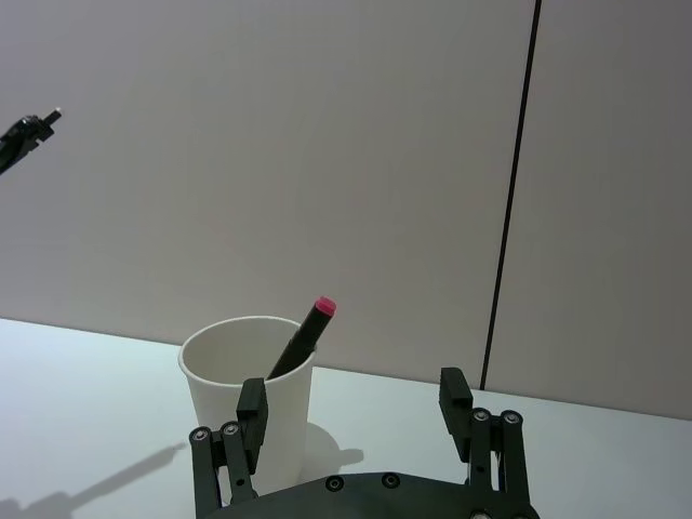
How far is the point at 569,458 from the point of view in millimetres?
335

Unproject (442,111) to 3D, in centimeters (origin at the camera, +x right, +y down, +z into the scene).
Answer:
(7.8, -11.5, 33.1)

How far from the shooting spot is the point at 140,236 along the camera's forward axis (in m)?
0.453

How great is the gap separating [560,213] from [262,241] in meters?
0.266

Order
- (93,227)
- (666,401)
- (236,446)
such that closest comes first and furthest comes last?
(236,446) < (666,401) < (93,227)

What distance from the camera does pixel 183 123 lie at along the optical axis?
39.1cm

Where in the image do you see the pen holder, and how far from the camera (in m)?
[283,424], 0.264 m

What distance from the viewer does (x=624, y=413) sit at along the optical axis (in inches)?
14.90

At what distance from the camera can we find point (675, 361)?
35.7 centimetres

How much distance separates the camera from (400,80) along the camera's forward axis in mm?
330

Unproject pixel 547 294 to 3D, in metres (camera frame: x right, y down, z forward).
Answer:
(0.176, 0.030, 0.364)

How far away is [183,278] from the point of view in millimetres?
461

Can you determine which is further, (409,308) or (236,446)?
(409,308)

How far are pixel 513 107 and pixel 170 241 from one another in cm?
34.8

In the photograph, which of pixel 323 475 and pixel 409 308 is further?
pixel 409 308

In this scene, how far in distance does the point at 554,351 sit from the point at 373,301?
0.170 m

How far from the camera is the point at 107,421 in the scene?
38.3cm

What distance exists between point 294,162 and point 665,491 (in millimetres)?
382
